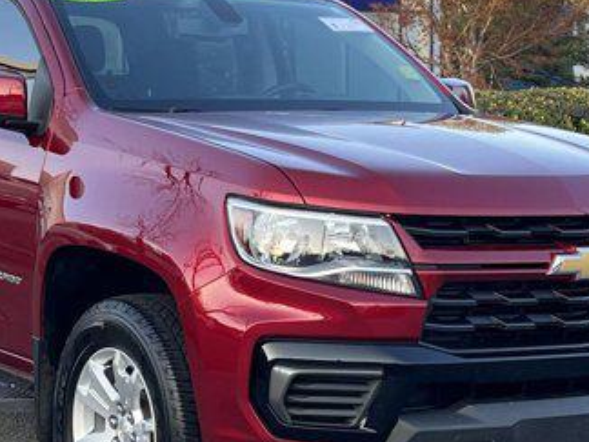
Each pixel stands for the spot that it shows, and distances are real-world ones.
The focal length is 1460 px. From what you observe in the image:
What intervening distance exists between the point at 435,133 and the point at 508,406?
3.49 feet

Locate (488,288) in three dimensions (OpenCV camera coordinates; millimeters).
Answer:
(535, 186, 4087)

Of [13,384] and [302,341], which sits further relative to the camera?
[13,384]

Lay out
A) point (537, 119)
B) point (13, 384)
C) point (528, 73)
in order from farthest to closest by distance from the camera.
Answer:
point (528, 73) → point (537, 119) → point (13, 384)

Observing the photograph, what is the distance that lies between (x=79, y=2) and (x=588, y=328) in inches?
87.9

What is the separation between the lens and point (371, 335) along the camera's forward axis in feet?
13.0

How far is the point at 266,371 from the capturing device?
13.1 feet

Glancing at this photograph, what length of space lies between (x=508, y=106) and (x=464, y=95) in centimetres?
817

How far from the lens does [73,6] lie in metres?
5.26

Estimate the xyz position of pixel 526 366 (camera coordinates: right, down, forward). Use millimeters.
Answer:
(636, 400, 4076)

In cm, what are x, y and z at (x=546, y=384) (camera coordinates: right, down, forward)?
(71, 46, 419)

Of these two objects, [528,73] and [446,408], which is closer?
[446,408]

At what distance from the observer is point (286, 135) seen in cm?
451

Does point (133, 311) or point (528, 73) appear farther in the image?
point (528, 73)

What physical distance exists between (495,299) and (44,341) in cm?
155

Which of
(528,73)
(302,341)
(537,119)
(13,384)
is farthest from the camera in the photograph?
(528,73)

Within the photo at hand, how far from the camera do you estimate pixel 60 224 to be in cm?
460

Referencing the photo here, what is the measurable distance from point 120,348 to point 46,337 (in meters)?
0.45

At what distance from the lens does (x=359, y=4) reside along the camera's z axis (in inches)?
1402

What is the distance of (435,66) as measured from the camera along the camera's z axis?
34.3 metres

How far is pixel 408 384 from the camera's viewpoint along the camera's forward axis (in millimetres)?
3962

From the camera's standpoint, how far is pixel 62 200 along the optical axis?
15.2ft

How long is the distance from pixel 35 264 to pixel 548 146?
1707mm
